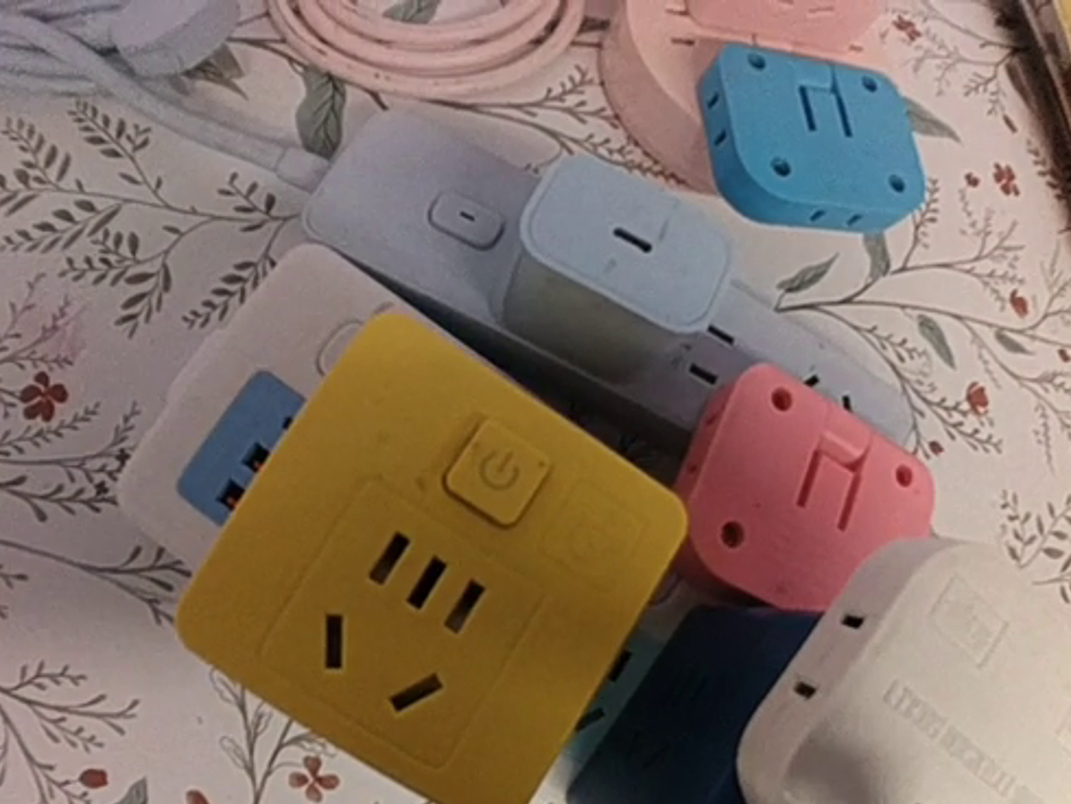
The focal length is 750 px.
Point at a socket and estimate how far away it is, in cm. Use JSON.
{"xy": [460, 573], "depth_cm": 10.4}
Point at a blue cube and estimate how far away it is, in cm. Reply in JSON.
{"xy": [809, 140], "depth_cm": 18.4}
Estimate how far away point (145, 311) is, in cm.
16.8
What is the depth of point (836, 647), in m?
0.106
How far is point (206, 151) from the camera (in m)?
0.176
